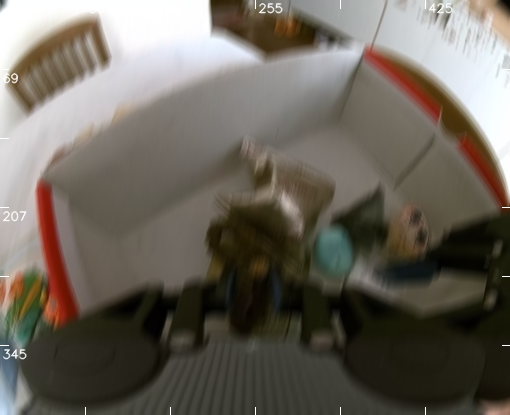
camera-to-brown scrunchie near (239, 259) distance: 15.6 centimeters
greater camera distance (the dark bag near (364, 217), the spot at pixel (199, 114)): the dark bag near (364, 217)
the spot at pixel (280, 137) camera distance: 22.7 centimeters
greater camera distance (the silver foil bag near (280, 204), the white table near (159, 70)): the white table
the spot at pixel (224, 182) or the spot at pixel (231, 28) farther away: the spot at pixel (231, 28)
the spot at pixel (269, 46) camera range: 171.7 centimeters
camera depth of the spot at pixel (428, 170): 17.9 centimeters
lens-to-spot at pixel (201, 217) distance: 21.0 centimeters
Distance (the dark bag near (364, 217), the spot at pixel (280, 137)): 11.1 centimeters
